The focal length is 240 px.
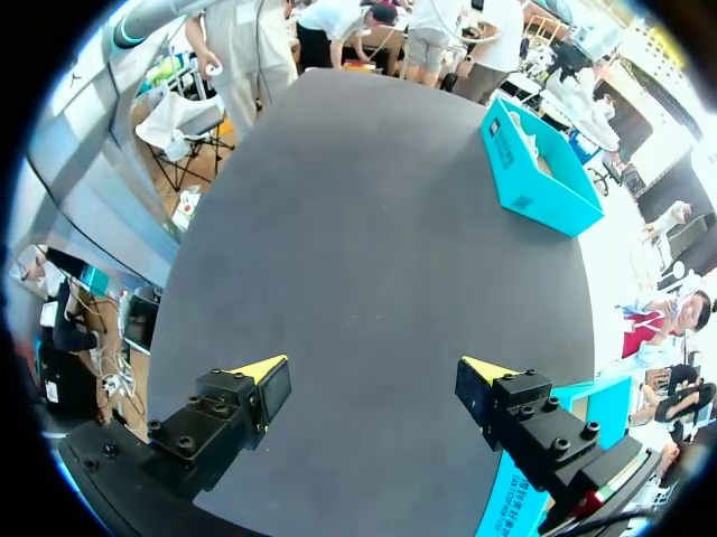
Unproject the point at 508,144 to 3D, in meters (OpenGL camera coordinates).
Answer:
(0.330, 0.324, -0.451)

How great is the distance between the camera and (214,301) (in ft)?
1.030

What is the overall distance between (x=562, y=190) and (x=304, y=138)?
603 mm

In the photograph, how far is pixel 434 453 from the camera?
0.283m

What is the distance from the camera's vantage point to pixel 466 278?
399 millimetres

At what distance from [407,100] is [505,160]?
0.384 meters

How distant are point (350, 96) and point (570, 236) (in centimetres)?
78.1

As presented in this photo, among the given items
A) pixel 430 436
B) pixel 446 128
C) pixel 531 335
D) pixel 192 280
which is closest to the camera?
pixel 430 436

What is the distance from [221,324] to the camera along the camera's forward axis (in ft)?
0.998

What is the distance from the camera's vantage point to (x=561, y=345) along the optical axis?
38.3 cm

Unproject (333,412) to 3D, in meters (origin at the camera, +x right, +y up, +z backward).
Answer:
(-0.059, -0.194, -0.290)

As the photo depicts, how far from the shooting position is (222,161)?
4.181 feet

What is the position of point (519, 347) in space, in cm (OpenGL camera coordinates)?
(26.9, -13.5, -36.7)

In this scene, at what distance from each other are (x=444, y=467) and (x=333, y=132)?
28.27 inches

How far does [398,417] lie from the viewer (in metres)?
0.300

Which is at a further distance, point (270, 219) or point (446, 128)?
point (446, 128)

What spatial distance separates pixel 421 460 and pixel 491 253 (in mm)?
396

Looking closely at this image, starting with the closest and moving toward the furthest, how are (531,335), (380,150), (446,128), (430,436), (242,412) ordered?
(242,412) → (430,436) → (531,335) → (380,150) → (446,128)

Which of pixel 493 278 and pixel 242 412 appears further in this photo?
pixel 493 278

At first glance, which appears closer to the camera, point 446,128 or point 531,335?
point 531,335

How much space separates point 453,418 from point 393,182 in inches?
17.55

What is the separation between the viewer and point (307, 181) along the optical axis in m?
0.420

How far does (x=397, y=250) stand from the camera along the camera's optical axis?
15.57 inches
